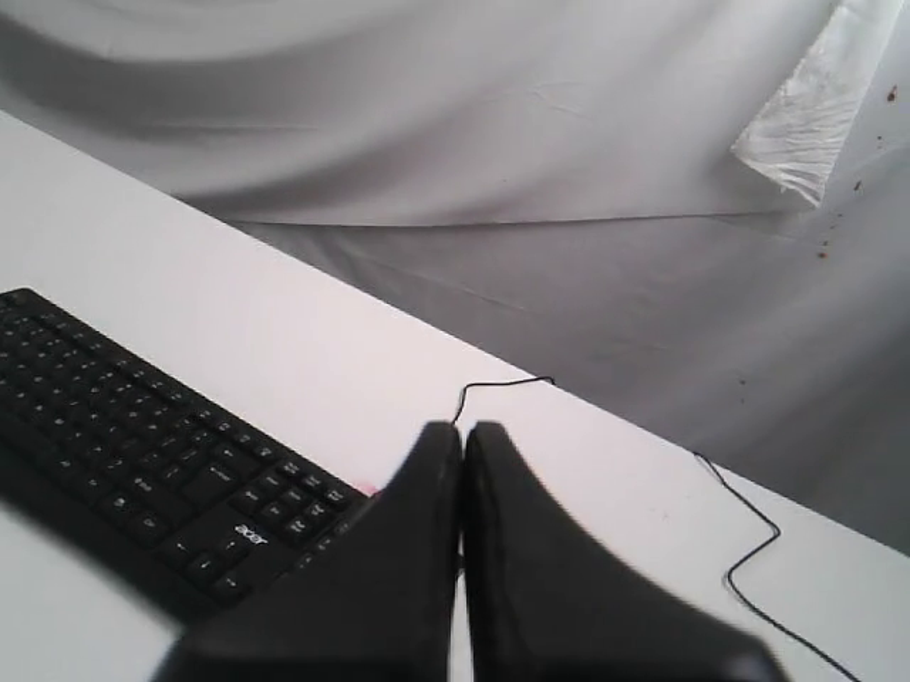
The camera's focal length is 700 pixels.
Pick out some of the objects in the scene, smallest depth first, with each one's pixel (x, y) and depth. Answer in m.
- black keyboard: [194, 506], 0.434 m
- gray fabric sheet: [774, 348], 1.189 m
- gray fabric sheet: [395, 112], 1.263 m

